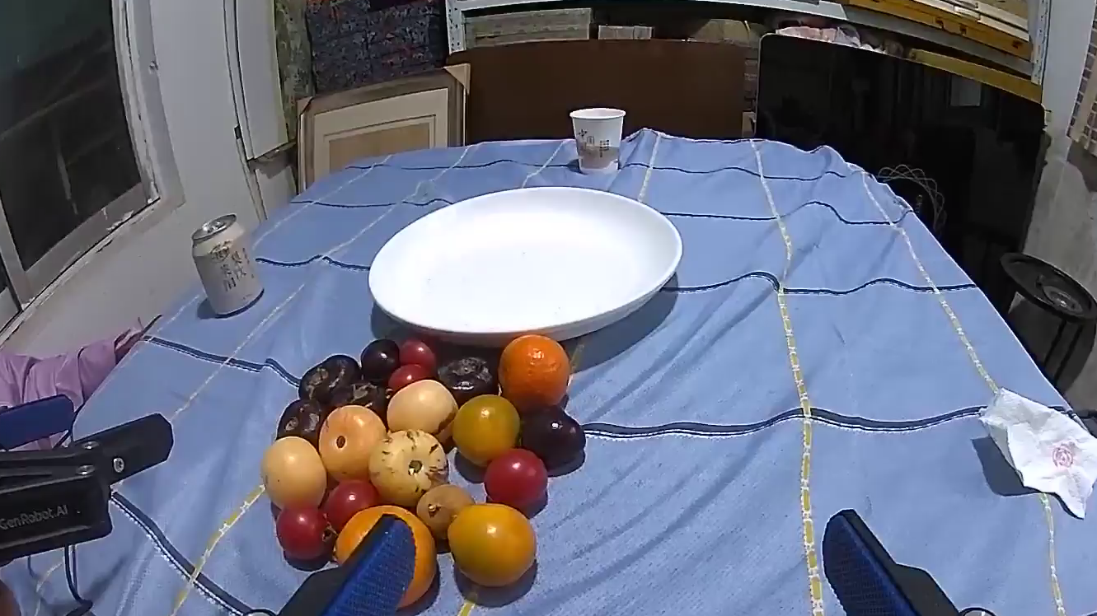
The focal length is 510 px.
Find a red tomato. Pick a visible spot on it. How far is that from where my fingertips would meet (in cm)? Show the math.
Where the fingertips would meet: pixel (626, 514), depth ≈ 12.9 cm
Red tomato: pixel (516, 476), depth ≈ 23.5 cm
Ahead = object depth - fingertip depth = 23.5 - 12.9 = 10.6 cm
Right of the fingertips ≈ -5.2 cm
Down from the fingertips ≈ 1.2 cm
Total distance = sqrt(ahead^2 + right^2 + down^2) = sqrt(10.6^2 + (-5.2)^2 + 1.2^2) = 11.9 cm
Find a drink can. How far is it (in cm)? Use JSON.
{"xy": [222, 257], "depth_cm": 36.5}
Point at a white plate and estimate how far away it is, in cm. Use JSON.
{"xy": [493, 268], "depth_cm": 42.6}
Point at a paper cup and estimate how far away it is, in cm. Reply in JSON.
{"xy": [598, 127], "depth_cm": 59.9}
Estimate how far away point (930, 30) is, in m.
1.055
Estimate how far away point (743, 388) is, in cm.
31.6
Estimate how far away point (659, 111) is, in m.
1.338
